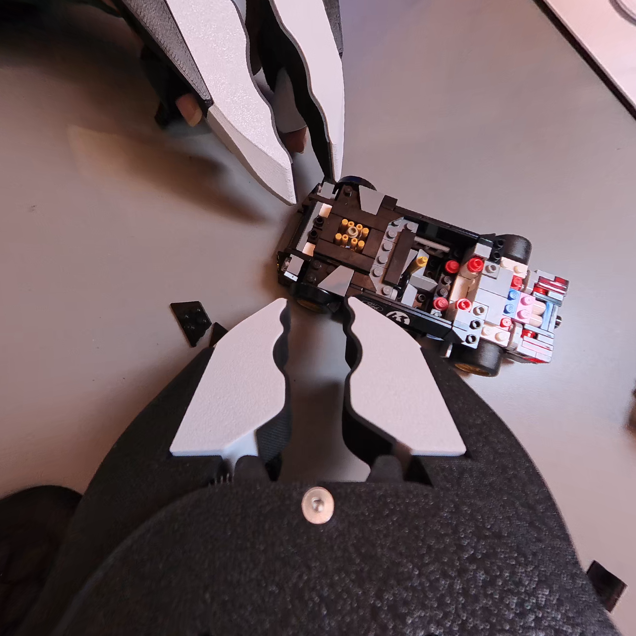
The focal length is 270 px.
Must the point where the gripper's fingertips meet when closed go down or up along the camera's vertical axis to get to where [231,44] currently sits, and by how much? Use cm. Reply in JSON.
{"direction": "up", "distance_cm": 10.8}

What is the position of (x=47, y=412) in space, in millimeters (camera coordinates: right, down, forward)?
(-157, 55, 155)

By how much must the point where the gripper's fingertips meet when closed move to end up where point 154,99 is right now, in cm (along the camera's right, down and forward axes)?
(-12.0, -15.2, 5.2)

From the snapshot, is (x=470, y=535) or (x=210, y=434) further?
(x=210, y=434)

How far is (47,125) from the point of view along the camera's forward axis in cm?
19.2

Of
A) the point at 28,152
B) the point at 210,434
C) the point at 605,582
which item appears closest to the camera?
the point at 210,434

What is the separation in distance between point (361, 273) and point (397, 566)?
0.390 ft

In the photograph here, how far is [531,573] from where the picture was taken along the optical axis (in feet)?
0.137

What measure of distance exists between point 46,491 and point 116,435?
0.040 meters

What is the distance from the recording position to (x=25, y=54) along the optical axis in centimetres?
20.4

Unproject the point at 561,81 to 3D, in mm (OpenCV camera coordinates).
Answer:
(181, -176, 198)

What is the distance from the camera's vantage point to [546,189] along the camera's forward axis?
0.181 meters

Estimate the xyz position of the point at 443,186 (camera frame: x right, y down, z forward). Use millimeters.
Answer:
(86, -90, 182)

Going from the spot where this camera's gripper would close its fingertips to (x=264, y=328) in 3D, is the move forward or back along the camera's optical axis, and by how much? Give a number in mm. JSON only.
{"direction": "back", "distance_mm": 40}

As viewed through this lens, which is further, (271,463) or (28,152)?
(28,152)

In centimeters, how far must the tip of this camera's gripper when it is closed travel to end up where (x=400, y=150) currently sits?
13.2

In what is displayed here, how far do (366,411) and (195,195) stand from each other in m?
0.182

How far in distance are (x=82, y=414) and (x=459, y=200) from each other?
0.270 metres

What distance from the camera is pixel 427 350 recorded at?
9.3 cm

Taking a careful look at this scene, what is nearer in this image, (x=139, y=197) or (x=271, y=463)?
(x=271, y=463)

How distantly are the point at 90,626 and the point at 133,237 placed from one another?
191 millimetres

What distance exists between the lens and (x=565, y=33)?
8.13 inches

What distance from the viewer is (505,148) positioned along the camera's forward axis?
0.188 m

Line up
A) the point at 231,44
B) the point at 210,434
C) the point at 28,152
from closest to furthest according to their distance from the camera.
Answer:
the point at 210,434 < the point at 231,44 < the point at 28,152

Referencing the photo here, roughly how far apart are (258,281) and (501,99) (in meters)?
0.221

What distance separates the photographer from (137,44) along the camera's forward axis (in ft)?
0.673

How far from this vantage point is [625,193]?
0.180m
